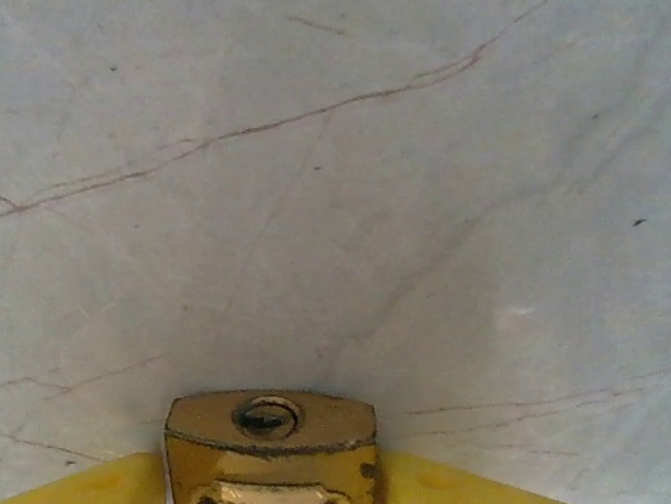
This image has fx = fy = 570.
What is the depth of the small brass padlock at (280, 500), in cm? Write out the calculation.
Real span ≈ 2.9 cm
Edges: (172, 500), (377, 500)
Span in pixels = 377 - 172 = 205 px
Depth = focal length * real span / span in pixels = 570 * 2.9 / 205 = 8.1 cm
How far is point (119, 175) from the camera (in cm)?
7.2
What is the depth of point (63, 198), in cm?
7.4
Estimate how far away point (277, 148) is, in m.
0.070
